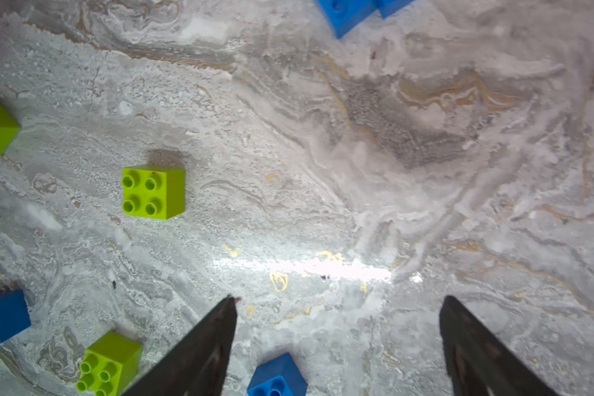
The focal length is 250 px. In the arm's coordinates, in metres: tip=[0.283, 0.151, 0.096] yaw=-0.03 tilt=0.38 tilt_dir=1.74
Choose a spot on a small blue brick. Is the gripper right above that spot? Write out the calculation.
Small blue brick: at (277, 378)
Spot straight below the gripper: (345, 232)
Offset right in the image ≈ -0.047 m
Offset up in the image ≈ -0.098 m
Image right, in the arm's axes = (cos(yaw), sin(yaw)) = (cos(-0.03), sin(-0.03)) = (1.000, -0.030)
Image up, in the arm's axes = (-sin(yaw), cos(yaw)) = (0.030, 1.000)
Move = offset right × image right + offset up × image up = -0.047 × (1.000, -0.030) + (-0.098) × (0.030, 1.000) = (-0.050, -0.097) m
Target = tip + move = (0.283, 0.151) + (-0.050, -0.097) = (0.233, 0.054) m
Distance to move = √((-0.050)² + (-0.097)²) = 0.109 m
Lined up (within 0.02 m)? 0.109 ≥ 0.02, so no
